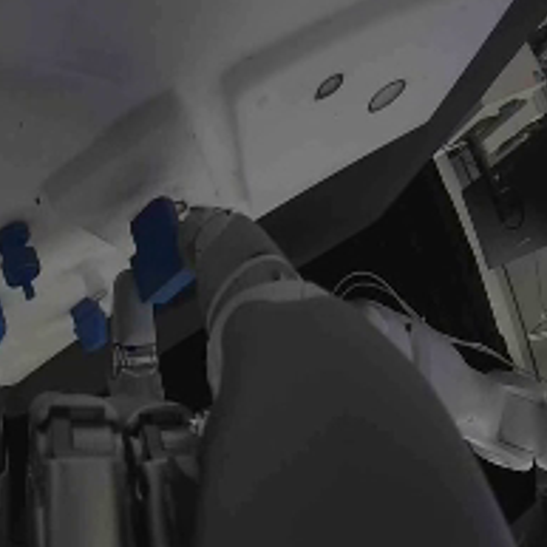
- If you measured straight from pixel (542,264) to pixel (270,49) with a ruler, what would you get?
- approximately 3.23 m
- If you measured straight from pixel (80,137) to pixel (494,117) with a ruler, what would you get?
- approximately 1.70 m
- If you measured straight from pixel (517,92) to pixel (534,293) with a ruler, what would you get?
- approximately 1.99 m
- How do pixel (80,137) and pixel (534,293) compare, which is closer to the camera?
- pixel (80,137)
